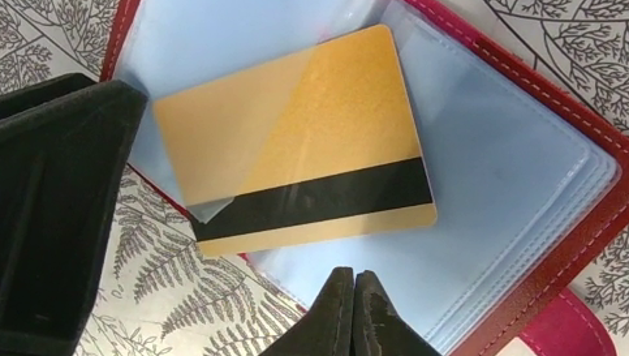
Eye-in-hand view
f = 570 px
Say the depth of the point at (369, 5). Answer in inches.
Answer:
5.8
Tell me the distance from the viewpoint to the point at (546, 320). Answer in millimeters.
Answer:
153
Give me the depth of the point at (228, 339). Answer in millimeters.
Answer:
214
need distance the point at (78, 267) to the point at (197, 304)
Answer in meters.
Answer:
0.059
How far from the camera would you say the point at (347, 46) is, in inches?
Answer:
5.9
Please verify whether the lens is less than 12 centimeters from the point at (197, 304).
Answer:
nope
